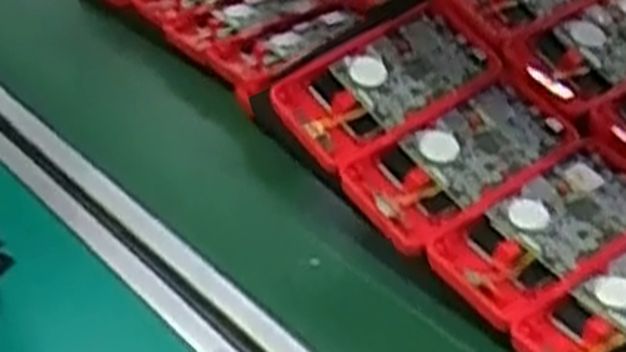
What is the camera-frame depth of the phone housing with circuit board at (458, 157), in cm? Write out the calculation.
Edges: (369, 222), (533, 102)
Physical size across the view ≈ 10.8 cm
Apparent size = √((533 - 369)² + (222 - 102)²) = 203 px
Focal length ≈ 1140 px
Distance = focal length × physical size / apparent size = 1140 × 10.8 / 203 = 60.7 cm
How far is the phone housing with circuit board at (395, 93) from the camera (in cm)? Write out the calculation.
Edges: (291, 136), (470, 31)
Physical size across the view ≈ 11.6 cm
Apparent size = √((470 - 291)² + (136 - 31)²) = 208 px
Distance = focal length × physical size / apparent size = 1140 × 11.6 / 208 = 63.6 cm
